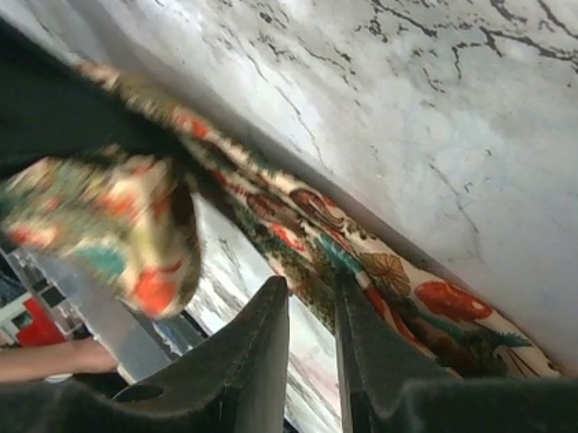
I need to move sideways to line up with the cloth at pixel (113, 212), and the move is 4.6 centimetres left.
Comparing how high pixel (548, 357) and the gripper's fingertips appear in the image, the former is lower.
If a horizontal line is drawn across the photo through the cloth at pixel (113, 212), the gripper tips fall below it.
